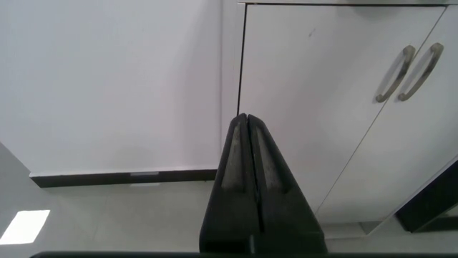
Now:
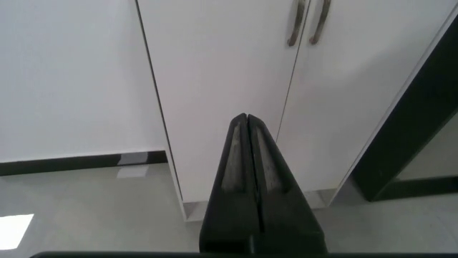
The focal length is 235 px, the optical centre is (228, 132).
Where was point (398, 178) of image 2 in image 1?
[447, 214]
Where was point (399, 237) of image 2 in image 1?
out of view
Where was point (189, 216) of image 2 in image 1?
hidden
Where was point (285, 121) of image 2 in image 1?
[354, 156]
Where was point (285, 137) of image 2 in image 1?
[347, 171]
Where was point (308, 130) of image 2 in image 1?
[373, 165]
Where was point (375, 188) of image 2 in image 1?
[419, 220]
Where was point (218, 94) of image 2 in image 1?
[293, 128]
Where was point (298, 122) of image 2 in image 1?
[366, 158]
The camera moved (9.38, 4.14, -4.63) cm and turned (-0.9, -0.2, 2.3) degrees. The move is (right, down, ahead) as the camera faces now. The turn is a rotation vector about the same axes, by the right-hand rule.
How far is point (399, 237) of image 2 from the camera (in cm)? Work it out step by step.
Same point in image 1: out of view, so can't triangulate
Depth by eye ≈ 60.0 cm
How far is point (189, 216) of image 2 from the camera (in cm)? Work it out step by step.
Same point in image 1: hidden, so can't triangulate
Depth by eye ≈ 63.8 cm
